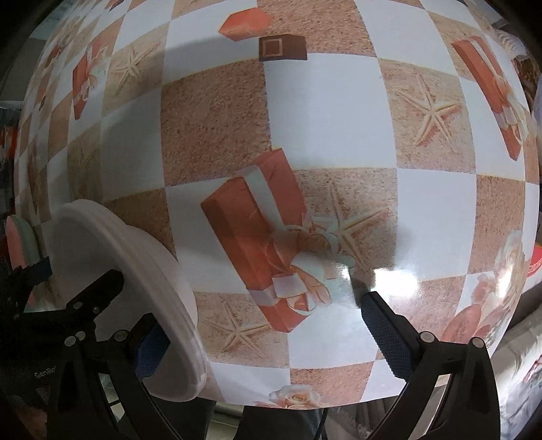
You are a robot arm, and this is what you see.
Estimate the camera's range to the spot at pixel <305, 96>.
Roughly 8.8 cm from the viewpoint.

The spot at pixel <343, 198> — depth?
Maybe 10.0 cm.

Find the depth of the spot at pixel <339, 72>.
Looks like 8.2 cm.

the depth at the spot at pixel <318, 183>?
It's 10.0 cm away.

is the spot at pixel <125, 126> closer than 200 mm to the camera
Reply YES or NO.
YES

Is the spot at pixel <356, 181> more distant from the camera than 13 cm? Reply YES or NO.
NO

